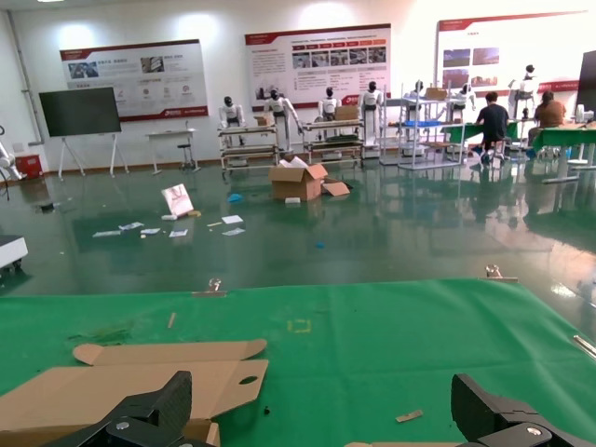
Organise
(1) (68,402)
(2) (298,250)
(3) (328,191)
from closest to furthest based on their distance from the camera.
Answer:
(1) (68,402)
(2) (298,250)
(3) (328,191)

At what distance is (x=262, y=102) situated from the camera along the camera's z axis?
7.048 m

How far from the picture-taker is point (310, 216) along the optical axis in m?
4.231

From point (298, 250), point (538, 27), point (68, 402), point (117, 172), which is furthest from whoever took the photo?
point (117, 172)

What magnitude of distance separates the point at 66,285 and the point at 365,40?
6410mm

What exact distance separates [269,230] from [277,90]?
419.6cm

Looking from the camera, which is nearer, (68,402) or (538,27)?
(68,402)

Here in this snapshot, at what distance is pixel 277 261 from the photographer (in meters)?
3.092

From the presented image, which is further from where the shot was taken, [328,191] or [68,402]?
[328,191]

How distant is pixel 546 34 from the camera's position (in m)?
6.418

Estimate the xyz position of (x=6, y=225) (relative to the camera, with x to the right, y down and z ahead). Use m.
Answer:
(-3.612, -0.001, 4.431)

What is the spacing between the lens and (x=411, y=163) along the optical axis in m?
6.605

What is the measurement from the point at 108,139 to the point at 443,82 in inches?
253.93

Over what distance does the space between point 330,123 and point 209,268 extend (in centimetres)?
459.3

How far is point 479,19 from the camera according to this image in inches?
252.19

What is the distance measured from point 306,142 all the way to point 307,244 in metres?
3.710

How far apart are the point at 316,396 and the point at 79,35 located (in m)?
7.919

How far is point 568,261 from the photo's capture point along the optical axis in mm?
2839

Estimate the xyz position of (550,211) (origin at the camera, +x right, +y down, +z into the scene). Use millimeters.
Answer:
(2792, -156, 4022)

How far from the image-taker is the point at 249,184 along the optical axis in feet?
18.585

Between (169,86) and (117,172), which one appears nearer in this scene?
(169,86)

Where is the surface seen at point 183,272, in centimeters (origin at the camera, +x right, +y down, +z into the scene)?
(-94.1, 37.7, 295.4)

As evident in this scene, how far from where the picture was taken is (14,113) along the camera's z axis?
628.8 centimetres
